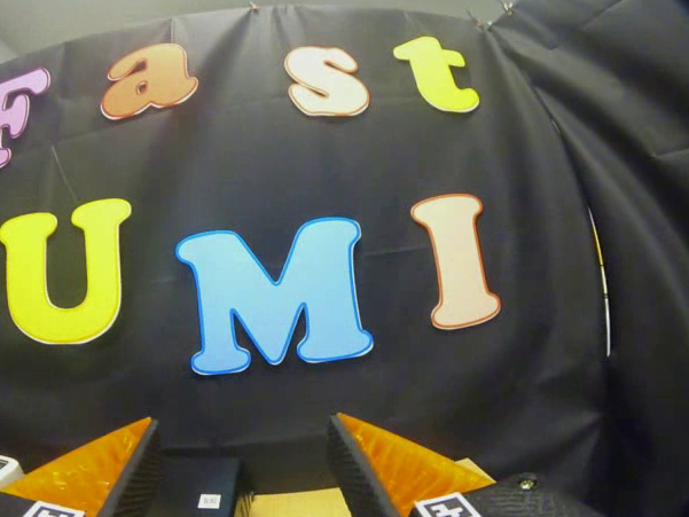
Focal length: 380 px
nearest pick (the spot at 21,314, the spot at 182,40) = spot at 21,314
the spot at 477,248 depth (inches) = 30
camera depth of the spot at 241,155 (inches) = 27
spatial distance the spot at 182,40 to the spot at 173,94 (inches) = 9
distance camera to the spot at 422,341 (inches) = 28
